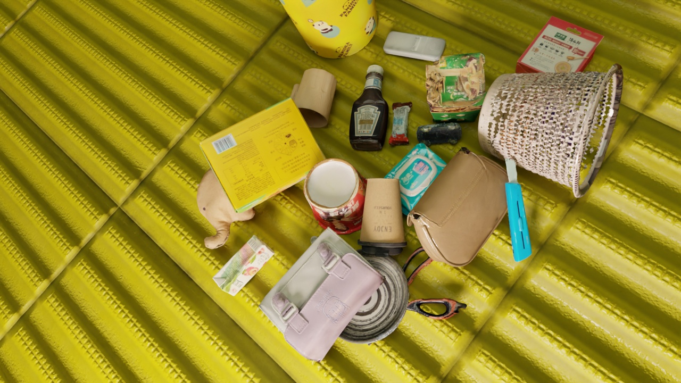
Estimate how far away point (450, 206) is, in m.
0.831
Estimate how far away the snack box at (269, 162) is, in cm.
99.1
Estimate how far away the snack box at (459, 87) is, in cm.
98.0
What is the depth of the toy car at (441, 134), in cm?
99.4
